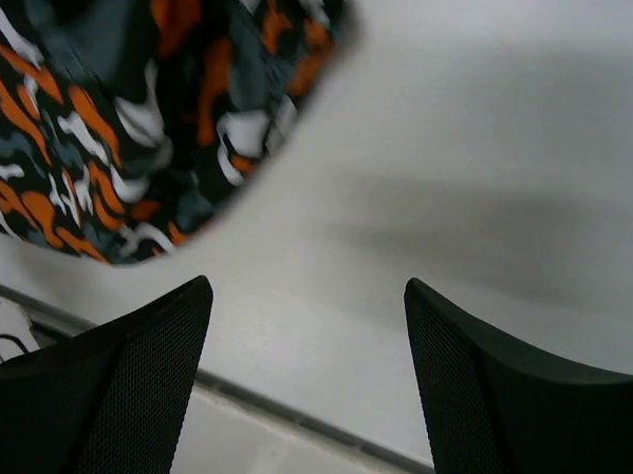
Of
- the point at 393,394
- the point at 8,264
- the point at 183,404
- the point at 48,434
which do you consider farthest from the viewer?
the point at 8,264

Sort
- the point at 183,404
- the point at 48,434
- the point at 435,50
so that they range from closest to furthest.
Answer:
1. the point at 48,434
2. the point at 183,404
3. the point at 435,50

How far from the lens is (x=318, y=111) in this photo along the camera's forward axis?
19.4 cm

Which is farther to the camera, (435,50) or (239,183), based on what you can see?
(239,183)

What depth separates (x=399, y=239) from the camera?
20.9cm

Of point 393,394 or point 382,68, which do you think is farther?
point 393,394

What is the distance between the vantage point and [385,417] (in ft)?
0.963

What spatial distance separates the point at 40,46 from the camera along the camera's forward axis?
150 mm

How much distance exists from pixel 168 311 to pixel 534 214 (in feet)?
0.479

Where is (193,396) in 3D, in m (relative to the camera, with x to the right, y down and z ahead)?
(-0.125, 0.163, 0.422)

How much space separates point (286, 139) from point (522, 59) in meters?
0.112

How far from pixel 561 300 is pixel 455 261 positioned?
0.049 metres

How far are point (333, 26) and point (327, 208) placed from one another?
9.0cm

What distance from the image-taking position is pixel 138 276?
0.360m

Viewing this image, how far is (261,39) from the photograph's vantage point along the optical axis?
170mm

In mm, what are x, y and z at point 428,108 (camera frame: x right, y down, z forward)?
(46, -53, 168)

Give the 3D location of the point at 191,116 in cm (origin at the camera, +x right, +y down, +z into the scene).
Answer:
(-6.0, -5.8, 19.9)

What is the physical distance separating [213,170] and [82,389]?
16.2cm

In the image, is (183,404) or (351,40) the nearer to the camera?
(183,404)

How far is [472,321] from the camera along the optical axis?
0.331ft

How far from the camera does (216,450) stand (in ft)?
1.540

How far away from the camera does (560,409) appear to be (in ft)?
0.167

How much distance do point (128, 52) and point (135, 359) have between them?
0.117 m
